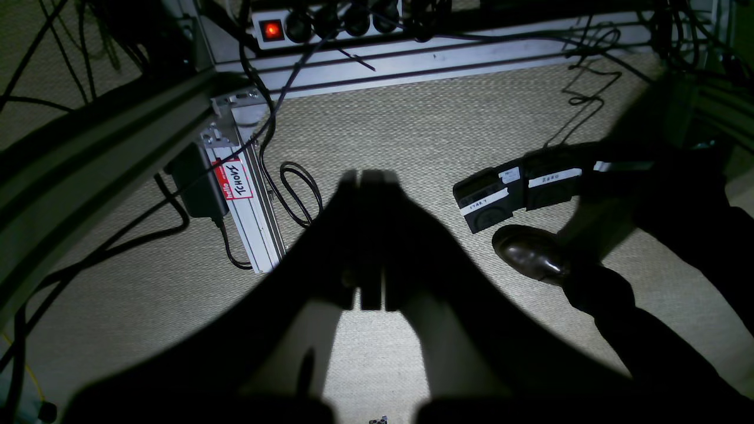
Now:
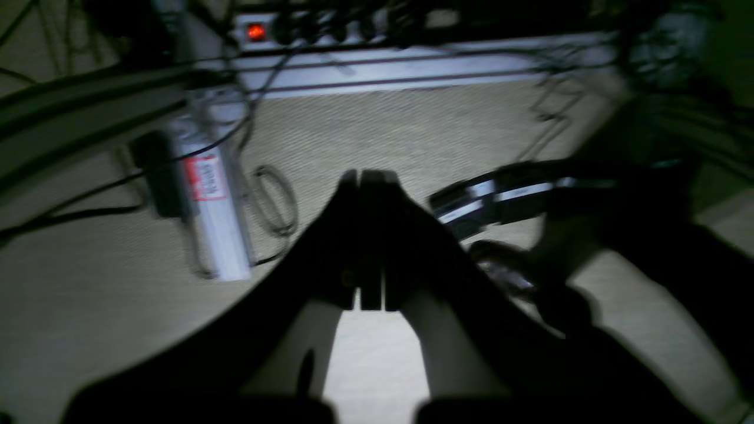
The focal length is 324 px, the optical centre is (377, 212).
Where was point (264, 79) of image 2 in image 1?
[285, 78]
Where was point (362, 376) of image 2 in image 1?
[390, 354]
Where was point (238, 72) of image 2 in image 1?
[258, 73]
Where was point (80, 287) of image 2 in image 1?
[125, 280]
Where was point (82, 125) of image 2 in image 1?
[121, 158]
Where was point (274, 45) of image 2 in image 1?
[292, 42]
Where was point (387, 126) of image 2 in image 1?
[409, 117]
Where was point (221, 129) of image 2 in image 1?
[244, 131]
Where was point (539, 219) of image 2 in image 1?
[570, 203]
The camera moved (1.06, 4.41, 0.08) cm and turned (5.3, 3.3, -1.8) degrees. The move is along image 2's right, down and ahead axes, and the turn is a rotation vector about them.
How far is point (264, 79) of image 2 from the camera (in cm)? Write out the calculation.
In image 1: (285, 78)
Lens distortion: small
Corrected for the turn = (285, 78) rotated by (-5.3, -3.3, 1.8) degrees = (272, 107)
Disparity in y = 107 - 79 = 28 px
Pixels from centre = 107 - 212 = -105 px
Depth = (focal length * move down - pixels from centre * move ahead) / disparity = (324 * 4.41 - (-105) * 0.08) / 28 = (1428.84 - (-8.4)) / 28 = 1437.24 / 28 = 51.3 cm
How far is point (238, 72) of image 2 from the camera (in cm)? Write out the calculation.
In image 1: (258, 73)
Lens distortion: small
Corrected for the turn = (258, 73) rotated by (-5.3, -3.3, 1.8) degrees = (245, 101)
Disparity in y = 101 - 72 = 29 px
Pixels from centre = 101 - 212 = -111 px
Depth = (focal length * move down - pixels from centre * move ahead) / disparity = (324 * 4.41 - (-111) * 0.08) / 29 = (1428.84 - (-8.88)) / 29 = 1437.72 / 29 = 49.6 cm
